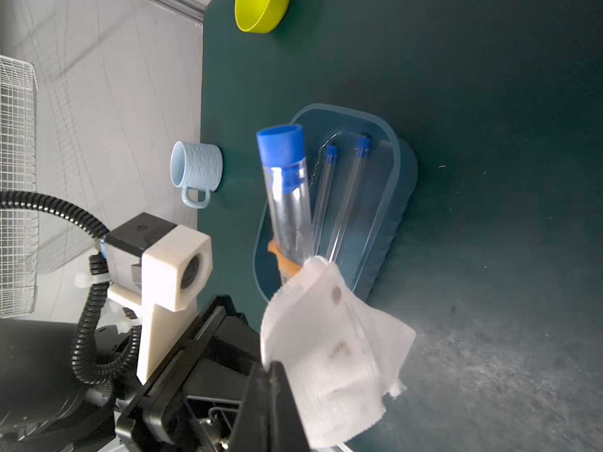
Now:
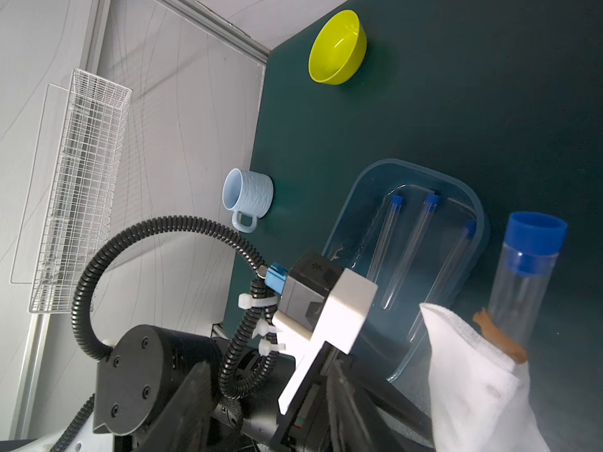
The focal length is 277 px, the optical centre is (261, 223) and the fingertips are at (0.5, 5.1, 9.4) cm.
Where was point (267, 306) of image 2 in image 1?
[109, 281]
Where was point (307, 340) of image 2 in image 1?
[140, 306]
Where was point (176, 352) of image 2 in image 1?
[17, 342]
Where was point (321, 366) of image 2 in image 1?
[196, 330]
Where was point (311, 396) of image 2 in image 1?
[172, 363]
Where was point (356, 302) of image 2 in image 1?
[173, 256]
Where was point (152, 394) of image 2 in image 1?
out of view
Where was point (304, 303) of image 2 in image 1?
[127, 268]
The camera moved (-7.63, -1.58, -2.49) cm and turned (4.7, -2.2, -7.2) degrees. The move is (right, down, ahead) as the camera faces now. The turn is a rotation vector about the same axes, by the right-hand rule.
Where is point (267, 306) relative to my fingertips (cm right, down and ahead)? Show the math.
Same point in image 1: (109, 281)
Lens distortion: small
Without the rotation = (109, 281) rotated by (-4.7, 2.2, 7.2) degrees = (113, 285)
Shift in x = 113 - 267 = -154 px
Pixels from centre = 113 - 261 = -148 px
Depth = (focal length * move right - pixels from centre * move ahead) / shift = (277 * (-7.63) - (-148) * (-2.49)) / (-154) = (-2113.51 - 368.52) / (-154) = -2482.03 / (-154) = 16.1 cm
Right of the camera: about 0.3 cm
Down from the camera: about 4.5 cm
From the fingertips = (right, down, depth) - fingertips = (0.3, 4.5, 16.1) - (0.5, 5.1, 9.4) = (-0.2, -0.6, 6.7) cm
Would the fingertips close on that exact spot? no
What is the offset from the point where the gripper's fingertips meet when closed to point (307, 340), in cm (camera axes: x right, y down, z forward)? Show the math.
Same point in image 1: (140, 306)
Lens distortion: small
Without the rotation = (140, 306) rotated by (-4.7, 2.2, 7.2) degrees = (139, 314)
Shift in x = 139 - 307 = -168 px
Pixels from centre = 139 - 261 = -122 px
Depth = (focal length * move right - pixels from centre * move ahead) / shift = (277 * (-7.63) - (-122) * (-2.49)) / (-168) = (-2113.51 - 303.78) / (-168) = -2417.29 / (-168) = 14.4 cm
Right of the camera: about 2.4 cm
Down from the camera: about 5.6 cm
From the fingertips = (right, down, depth) - fingertips = (2.4, 5.6, 14.4) - (0.5, 5.1, 9.4) = (1.9, 0.5, 5.0) cm
Would the fingertips close on that exact spot? no
